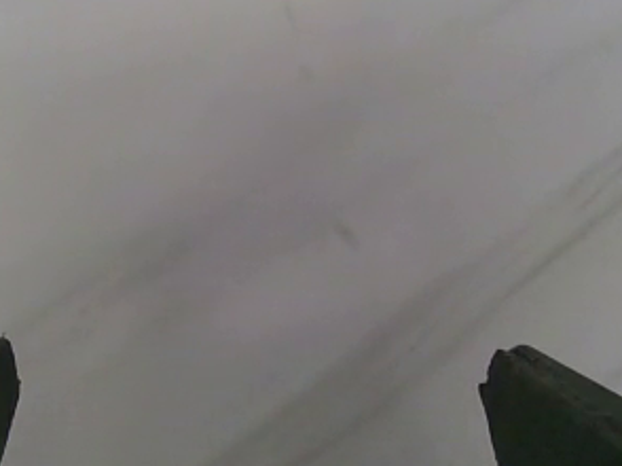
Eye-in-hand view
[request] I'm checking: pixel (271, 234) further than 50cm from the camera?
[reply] No.
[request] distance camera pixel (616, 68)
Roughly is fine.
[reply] About 24cm.
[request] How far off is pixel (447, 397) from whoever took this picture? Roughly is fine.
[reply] About 20cm.
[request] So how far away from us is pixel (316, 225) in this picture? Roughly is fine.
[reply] About 21cm.
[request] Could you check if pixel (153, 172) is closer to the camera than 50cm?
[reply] Yes.
